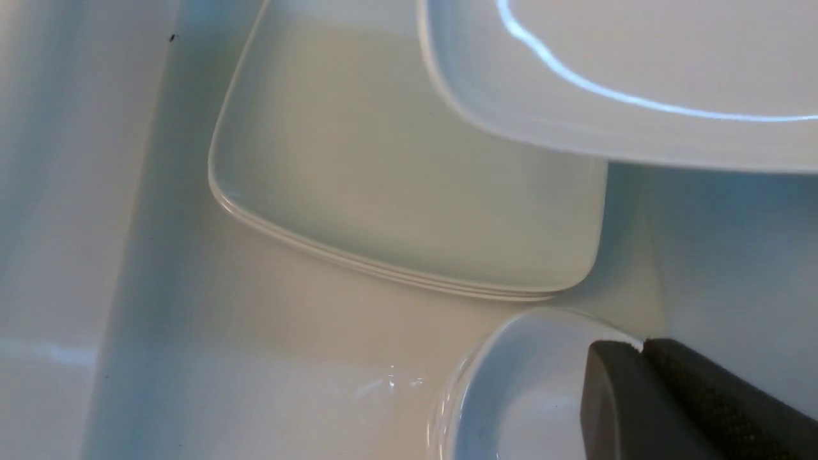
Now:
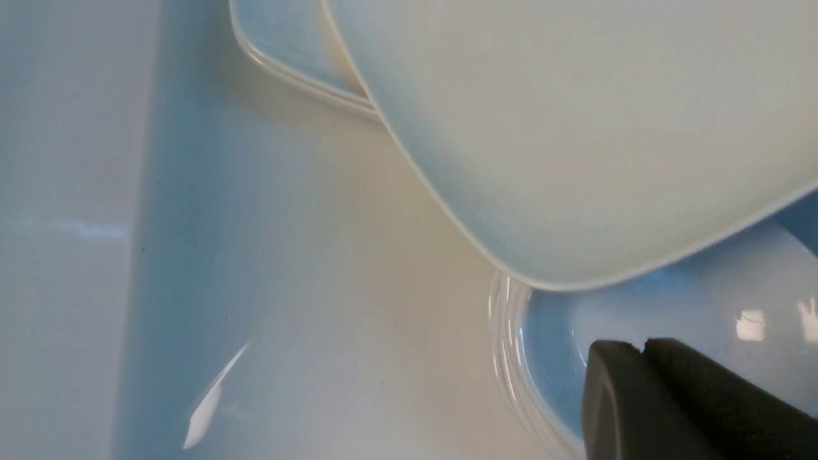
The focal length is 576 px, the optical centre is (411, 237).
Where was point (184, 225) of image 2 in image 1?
[146, 354]
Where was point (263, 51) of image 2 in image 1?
[234, 203]
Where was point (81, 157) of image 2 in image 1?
[56, 290]
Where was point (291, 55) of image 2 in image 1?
[258, 206]
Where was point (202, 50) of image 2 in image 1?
[178, 198]
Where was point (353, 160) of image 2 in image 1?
[308, 295]
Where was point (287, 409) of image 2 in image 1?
out of view
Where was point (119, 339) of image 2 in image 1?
out of view
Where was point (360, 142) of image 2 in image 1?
[315, 279]
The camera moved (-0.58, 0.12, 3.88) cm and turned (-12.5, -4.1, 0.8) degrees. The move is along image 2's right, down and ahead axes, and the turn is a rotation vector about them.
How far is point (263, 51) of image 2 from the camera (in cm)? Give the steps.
Same point in image 1: (234, 203)
Lens distortion: small
Corrected for the turn = (234, 203) rotated by (12.5, 4.1, -0.8) degrees = (271, 77)
Disparity in y = 77 - 51 = 26 px
Pixels from centre = 77 - 237 = -160 px
Depth = (focal length × move down - pixels from centre × move ahead) / disparity = (576 × 0.12 - (-160) × 3.88) / 26 = (69.12 - (-620.8)) / 26 = 689.92 / 26 = 26.5 cm
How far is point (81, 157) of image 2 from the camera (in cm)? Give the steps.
Same point in image 1: (56, 290)
Lens distortion: small
Corrected for the turn = (56, 290) rotated by (12.5, 4.1, -0.8) degrees = (110, 169)
Disparity in x = 110 - 81 = 29 px
Pixels from centre = 110 - 411 = -301 px
Depth = (focal length × move right - pixels from centre × move ahead) / disparity = (576 × (-0.58) - (-301) × 3.88) / 29 = (-334.08 - (-1167.88)) / 29 = 833.8 / 29 = 28.8 cm
